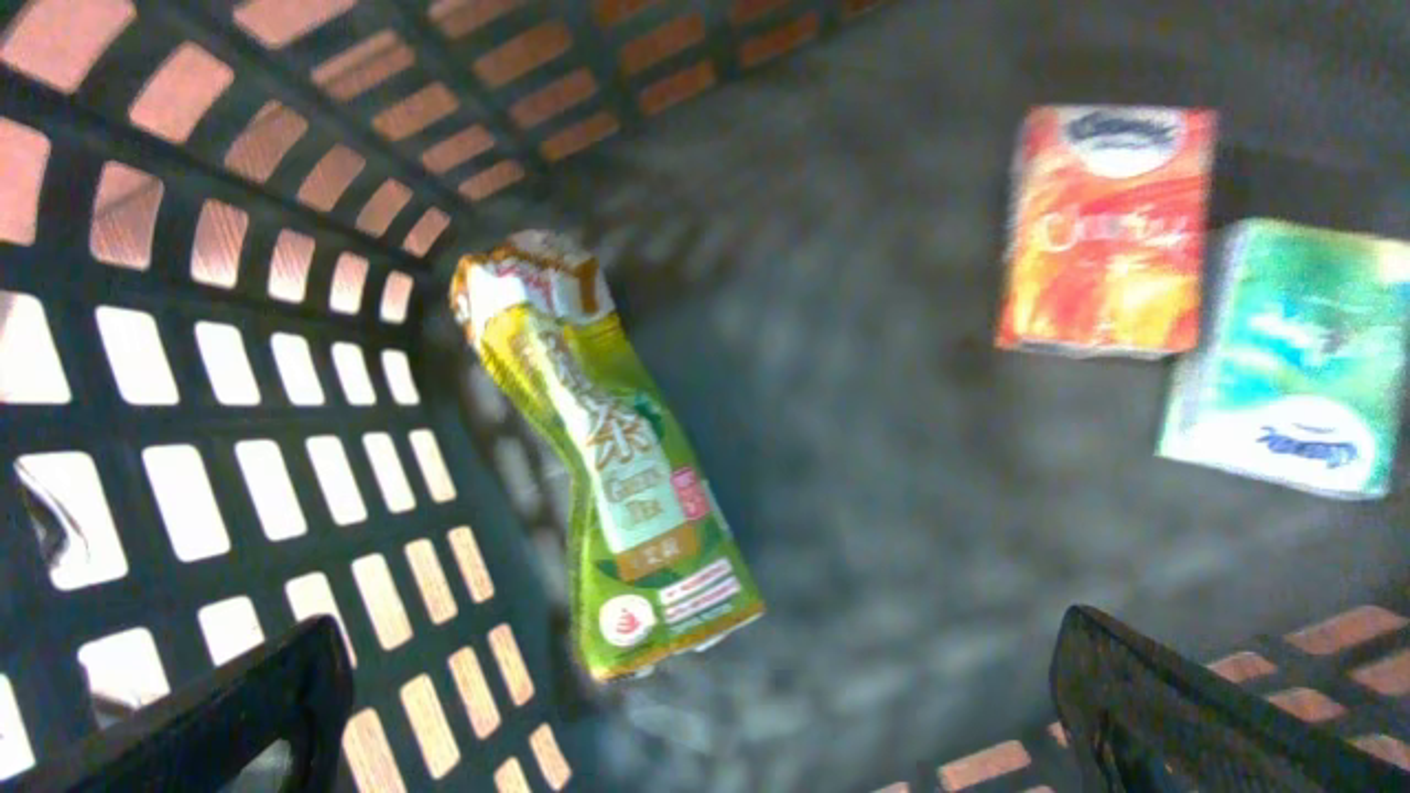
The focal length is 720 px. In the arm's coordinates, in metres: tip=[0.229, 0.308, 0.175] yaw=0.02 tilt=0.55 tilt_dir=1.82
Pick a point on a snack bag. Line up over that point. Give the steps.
Snack bag: at (664, 582)
Spot straight below the gripper: (764, 531)
Gap right in the picture ≈ -0.024 m
Gap up in the picture ≈ -0.009 m
Picture right, in the arm's axes = (cos(yaw), sin(yaw)) = (cos(0.02), sin(0.02)) = (1.000, 0.020)
Picture up, in the arm's axes = (-sin(yaw), cos(yaw)) = (-0.020, 1.000)
Move = gap right × picture right + gap up × picture up = -0.024 × (1.000, 0.020) + (-0.009) × (-0.020, 1.000) = (-0.024, -0.009) m
Goal = tip + move = (0.229, 0.308) + (-0.024, -0.009) = (0.205, 0.299) m
Distance to move = √((-0.024)² + (-0.009)²) = 0.026 m
Already lined up (within 0.02 m)? 0.026 ≥ 0.02, so no
